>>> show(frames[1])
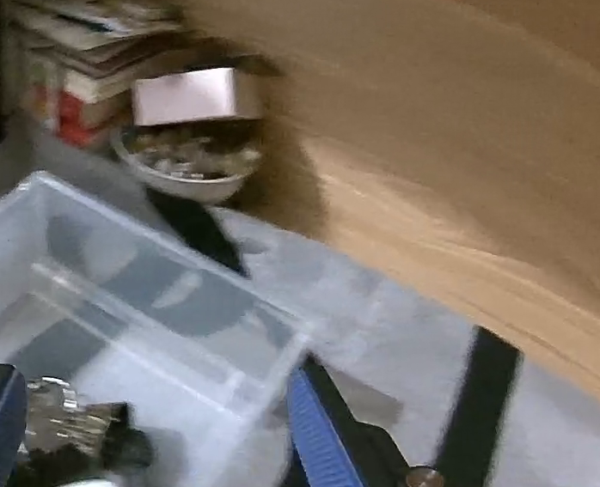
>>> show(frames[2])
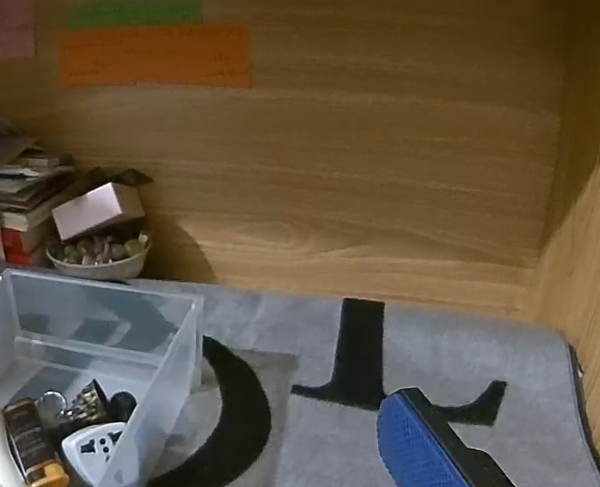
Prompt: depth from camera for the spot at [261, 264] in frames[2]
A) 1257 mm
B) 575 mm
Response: B

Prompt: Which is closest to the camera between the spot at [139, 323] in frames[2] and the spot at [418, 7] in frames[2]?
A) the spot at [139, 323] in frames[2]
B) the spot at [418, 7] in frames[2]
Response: A

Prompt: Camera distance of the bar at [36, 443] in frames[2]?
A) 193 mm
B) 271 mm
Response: B

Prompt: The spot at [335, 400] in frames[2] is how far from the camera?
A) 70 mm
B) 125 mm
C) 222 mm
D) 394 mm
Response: D

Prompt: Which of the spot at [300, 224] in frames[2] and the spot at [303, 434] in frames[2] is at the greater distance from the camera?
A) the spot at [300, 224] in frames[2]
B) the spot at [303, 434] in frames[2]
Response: A

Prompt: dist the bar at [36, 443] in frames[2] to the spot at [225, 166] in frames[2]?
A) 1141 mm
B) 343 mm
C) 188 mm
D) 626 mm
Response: B

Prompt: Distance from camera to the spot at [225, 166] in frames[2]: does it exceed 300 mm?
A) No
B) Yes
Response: B

